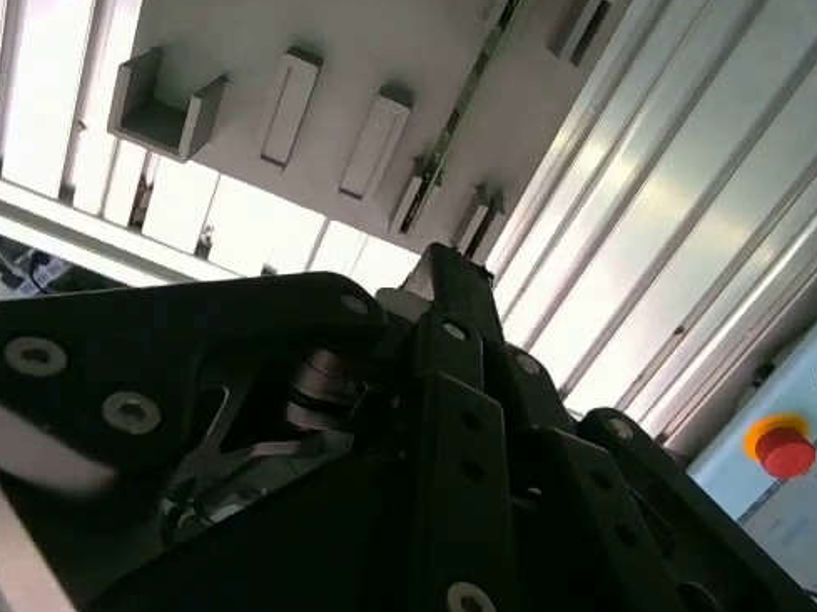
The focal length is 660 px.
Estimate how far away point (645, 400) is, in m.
0.429
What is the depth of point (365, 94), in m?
0.324
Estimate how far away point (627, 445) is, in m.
0.115
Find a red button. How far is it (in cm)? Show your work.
Pixel: (784, 452)
Endpoints: (762, 435), (807, 470)
Apparent size = sqrt((807 - 762)**2 + (470 - 435)**2) = 57 px
Actual size ~ 3.1 cm
Depth = focal length * actual size / apparent size = 660 * 3.1 / 57 = 35.9 cm
